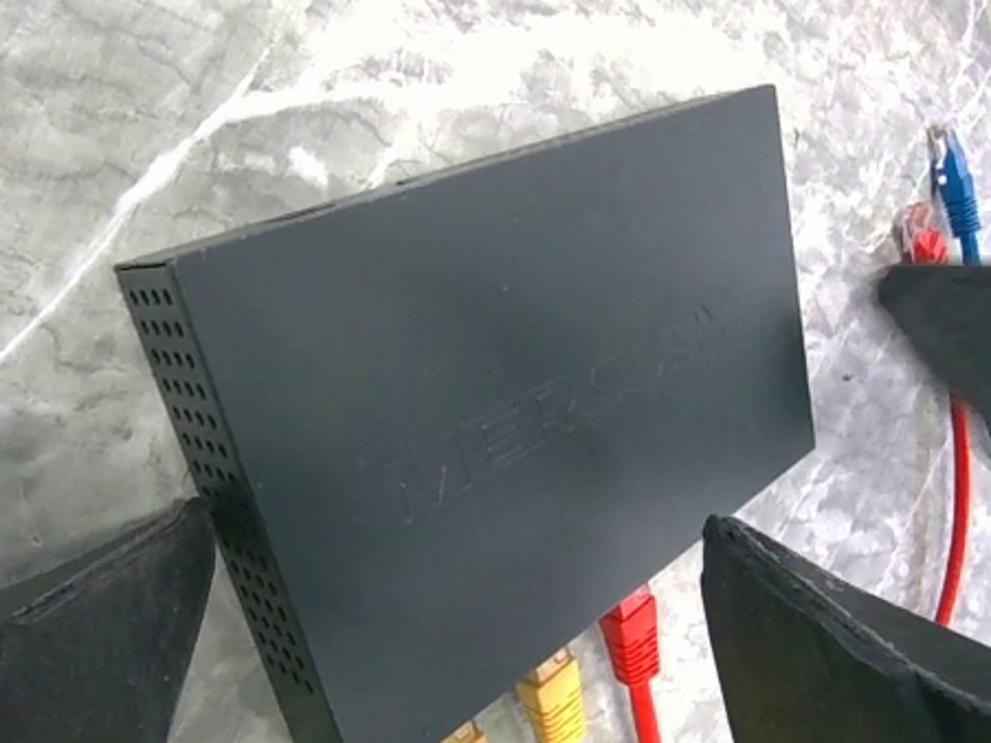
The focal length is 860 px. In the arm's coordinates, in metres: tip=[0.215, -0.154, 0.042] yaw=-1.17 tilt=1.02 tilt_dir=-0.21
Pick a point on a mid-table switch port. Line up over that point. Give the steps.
Mid-table switch port: pixel (552, 669)
Going straight down, the gripper lands at: (426, 522)
Offset right in the picture ~ 0.043 m
Offset up in the picture ~ -0.041 m
Picture right, in the arm's axes = (cos(yaw), sin(yaw)) = (cos(-1.17), sin(-1.17)) = (0.390, -0.921)
Picture up, in the arm's axes = (-sin(yaw), cos(yaw)) = (0.921, 0.390)
Move = offset right * picture right + offset up * picture up = 0.043 * (0.390, -0.921) + (-0.041) * (0.921, 0.390) = (-0.021, -0.056) m
Goal = tip + move = (0.215, -0.154) + (-0.021, -0.056) = (0.194, -0.210) m
Length of the move = sqrt((-0.021)**2 + (-0.056)**2) = 0.060 m
Already lined up (within 0.02 m)? 0.060 >= 0.02, so no
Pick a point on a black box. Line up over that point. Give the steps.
Black box: pixel (491, 401)
Going straight down, the gripper lands at: (426, 522)
Offset right in the picture ~ 0.014 m
Offset up in the picture ~ 0.021 m
Picture right, in the arm's axes = (cos(yaw), sin(yaw)) = (cos(-1.17), sin(-1.17)) = (0.390, -0.921)
Picture up, in the arm's axes = (-sin(yaw), cos(yaw)) = (0.921, 0.390)
Move = offset right * picture right + offset up * picture up = 0.014 * (0.390, -0.921) + 0.021 * (0.921, 0.390) = (0.025, -0.005) m
Goal = tip + move = (0.215, -0.154) + (0.025, -0.005) = (0.240, -0.159) m
Length of the move = sqrt(0.025**2 + (-0.005)**2) = 0.025 m
Already lined up (within 0.02 m)? 0.025 >= 0.02, so no
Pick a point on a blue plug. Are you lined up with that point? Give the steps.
Blue plug: pixel (950, 163)
Going straight down, the gripper lands at: (426, 522)
Offset right in the picture ~ 0.255 m
Offset up in the picture ~ 0.100 m
Picture right, in the arm's axes = (cos(yaw), sin(yaw)) = (cos(-1.17), sin(-1.17)) = (0.390, -0.921)
Picture up, in the arm's axes = (-sin(yaw), cos(yaw)) = (0.921, 0.390)
Move = offset right * picture right + offset up * picture up = 0.255 * (0.390, -0.921) + 0.100 * (0.921, 0.390) = (0.192, -0.196) m
Goal = tip + move = (0.215, -0.154) + (0.192, -0.196) = (0.407, -0.350) m
Length of the move = sqrt(0.192**2 + (-0.196)**2) = 0.274 m
Lined up (within 0.02 m)? 0.274 >= 0.02, so no
